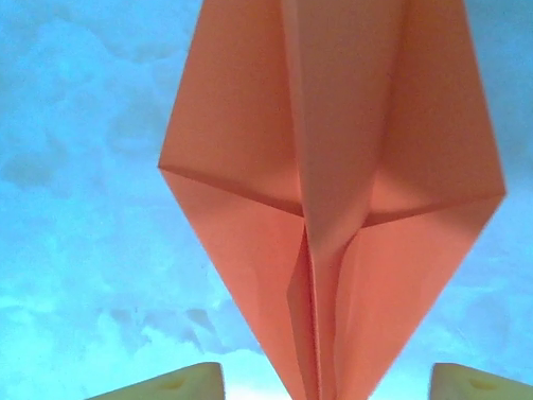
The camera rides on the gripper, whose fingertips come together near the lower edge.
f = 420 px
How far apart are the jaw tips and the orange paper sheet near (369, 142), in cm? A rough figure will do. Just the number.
8
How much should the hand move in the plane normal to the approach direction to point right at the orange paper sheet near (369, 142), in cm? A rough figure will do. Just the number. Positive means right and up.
[1, 4]
